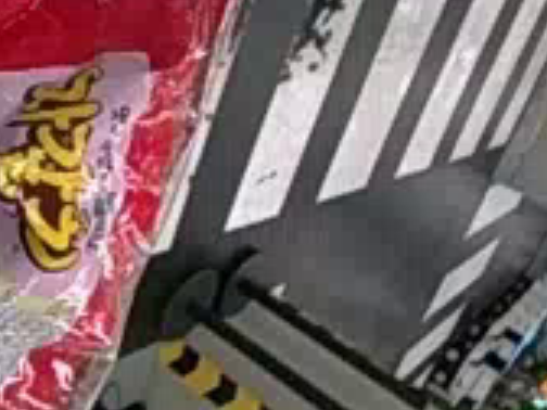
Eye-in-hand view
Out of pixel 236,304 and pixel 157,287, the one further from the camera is pixel 236,304.
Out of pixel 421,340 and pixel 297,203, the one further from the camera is pixel 421,340.
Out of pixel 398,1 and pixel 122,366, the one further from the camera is pixel 398,1.
